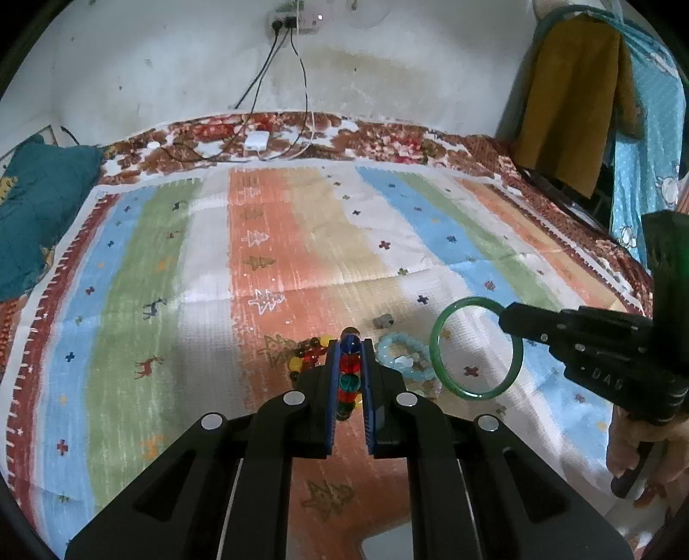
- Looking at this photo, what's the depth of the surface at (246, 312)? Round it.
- About 28 cm
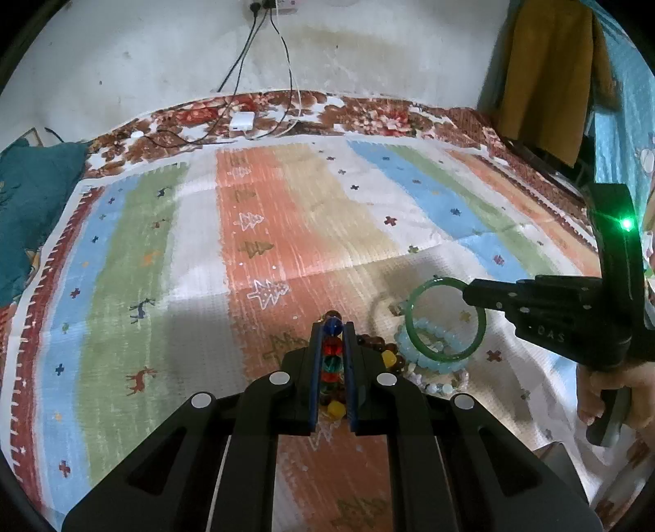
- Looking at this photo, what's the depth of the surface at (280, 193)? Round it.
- About 38 cm
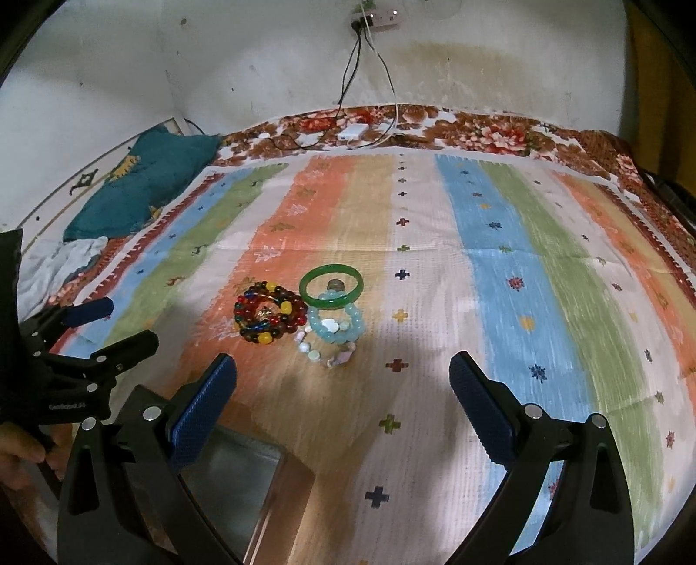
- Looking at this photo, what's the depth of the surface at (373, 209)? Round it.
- About 43 cm
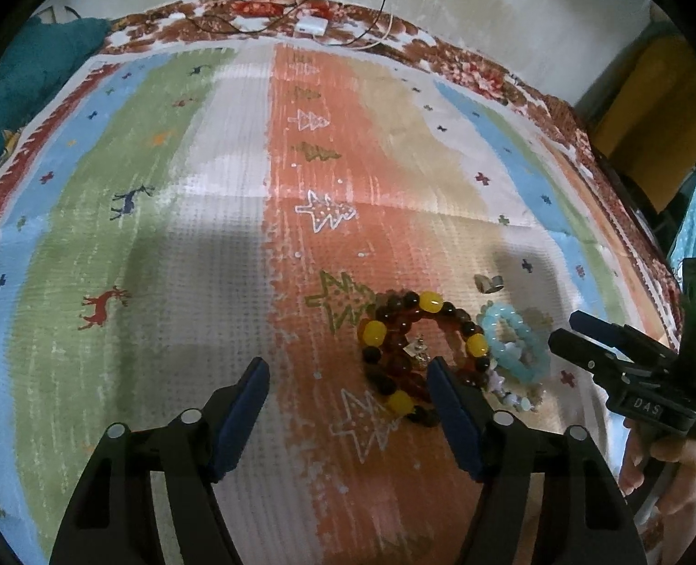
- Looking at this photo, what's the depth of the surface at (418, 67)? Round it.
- About 49 cm
